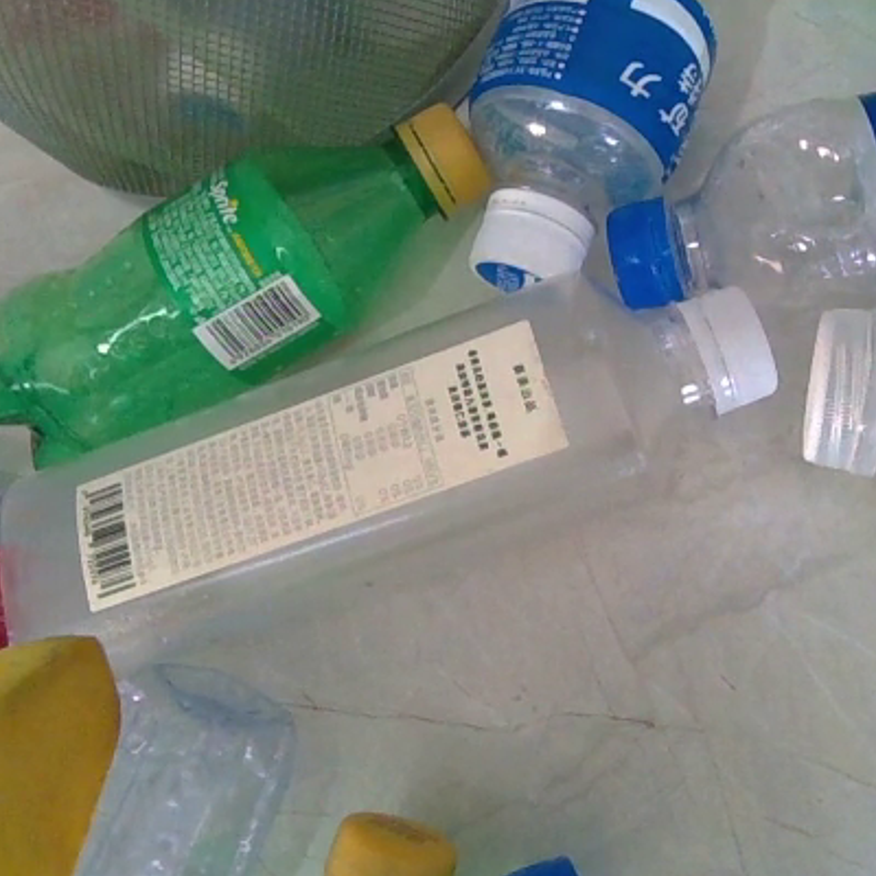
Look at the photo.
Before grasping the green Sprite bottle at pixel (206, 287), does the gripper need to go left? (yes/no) yes
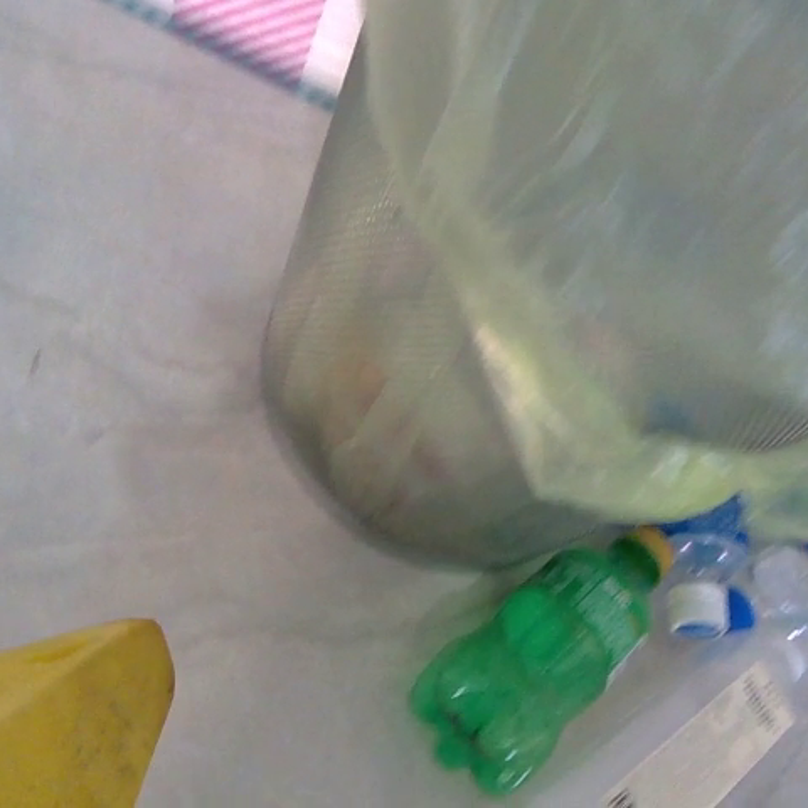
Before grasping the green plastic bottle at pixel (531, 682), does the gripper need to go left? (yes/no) no
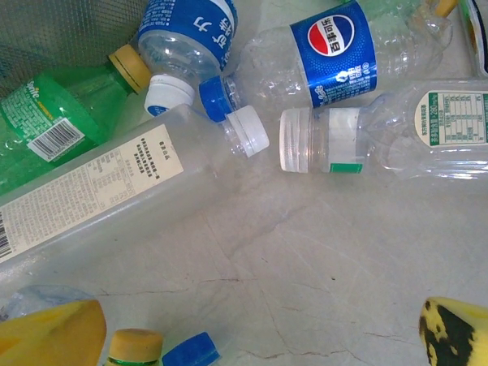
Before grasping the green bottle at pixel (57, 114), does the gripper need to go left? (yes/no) yes
